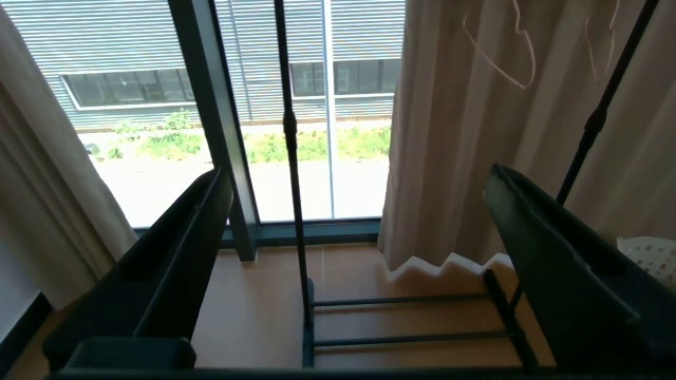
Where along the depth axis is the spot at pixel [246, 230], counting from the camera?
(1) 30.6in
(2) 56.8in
(2) 56.8in
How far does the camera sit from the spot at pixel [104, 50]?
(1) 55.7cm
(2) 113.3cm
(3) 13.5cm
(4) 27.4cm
(2) 113.3cm
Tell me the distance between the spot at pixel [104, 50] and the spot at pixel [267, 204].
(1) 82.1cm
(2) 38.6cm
(1) 82.1cm
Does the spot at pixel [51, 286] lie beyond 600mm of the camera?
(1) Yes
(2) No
(1) Yes
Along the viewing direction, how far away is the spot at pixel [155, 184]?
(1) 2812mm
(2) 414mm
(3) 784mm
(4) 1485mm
(4) 1485mm
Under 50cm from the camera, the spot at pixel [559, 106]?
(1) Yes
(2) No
(2) No
